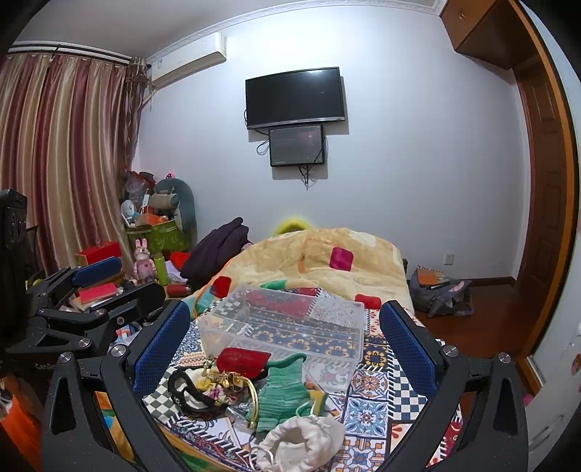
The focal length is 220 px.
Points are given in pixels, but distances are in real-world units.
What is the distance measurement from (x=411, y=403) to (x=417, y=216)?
4.962 feet

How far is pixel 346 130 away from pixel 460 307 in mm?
1471

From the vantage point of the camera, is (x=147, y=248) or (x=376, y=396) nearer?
(x=376, y=396)

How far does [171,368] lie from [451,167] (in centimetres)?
188.4

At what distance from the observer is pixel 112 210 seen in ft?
4.996

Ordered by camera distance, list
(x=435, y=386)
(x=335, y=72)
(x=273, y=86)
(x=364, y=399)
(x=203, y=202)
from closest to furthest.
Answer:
(x=435, y=386)
(x=364, y=399)
(x=335, y=72)
(x=273, y=86)
(x=203, y=202)

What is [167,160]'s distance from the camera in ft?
6.067

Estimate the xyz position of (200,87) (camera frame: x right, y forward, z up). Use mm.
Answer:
(-743, 1572, 1372)

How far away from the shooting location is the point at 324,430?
0.155 m

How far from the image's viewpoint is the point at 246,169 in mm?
1689

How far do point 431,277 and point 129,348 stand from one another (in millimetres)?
1624

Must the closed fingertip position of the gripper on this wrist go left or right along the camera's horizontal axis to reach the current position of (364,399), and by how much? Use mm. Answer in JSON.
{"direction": "right", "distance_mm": 118}

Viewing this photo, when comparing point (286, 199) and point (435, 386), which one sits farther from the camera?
point (286, 199)

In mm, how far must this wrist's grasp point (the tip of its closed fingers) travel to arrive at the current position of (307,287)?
534

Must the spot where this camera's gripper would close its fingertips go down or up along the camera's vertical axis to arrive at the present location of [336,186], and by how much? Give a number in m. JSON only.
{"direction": "up", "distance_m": 0.423}

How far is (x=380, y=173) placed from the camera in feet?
4.719

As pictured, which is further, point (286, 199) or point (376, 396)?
point (286, 199)

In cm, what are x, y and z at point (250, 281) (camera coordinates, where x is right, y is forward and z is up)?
(-12.1, 80.7, -14.9)

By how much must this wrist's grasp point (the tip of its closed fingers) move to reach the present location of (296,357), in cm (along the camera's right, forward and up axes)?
(1.5, 14.1, -11.8)

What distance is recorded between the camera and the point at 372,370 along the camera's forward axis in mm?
312

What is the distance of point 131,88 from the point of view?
4.890 ft

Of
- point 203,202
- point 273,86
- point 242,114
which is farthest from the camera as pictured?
point 203,202

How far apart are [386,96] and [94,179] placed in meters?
2.403

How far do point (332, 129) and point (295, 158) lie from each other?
0.347 metres

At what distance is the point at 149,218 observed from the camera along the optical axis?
4.943ft

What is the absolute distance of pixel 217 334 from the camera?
31.8cm

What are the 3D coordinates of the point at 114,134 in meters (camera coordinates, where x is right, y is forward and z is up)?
(-1.602, 1.499, 1.007)
